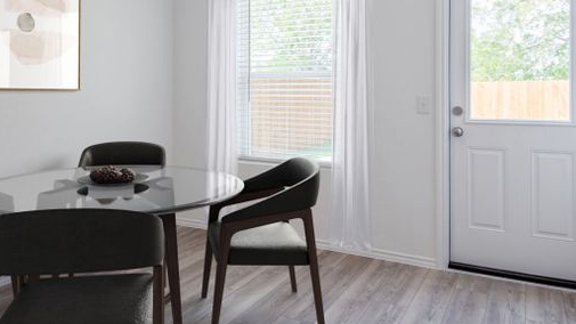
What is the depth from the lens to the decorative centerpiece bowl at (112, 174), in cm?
253.1
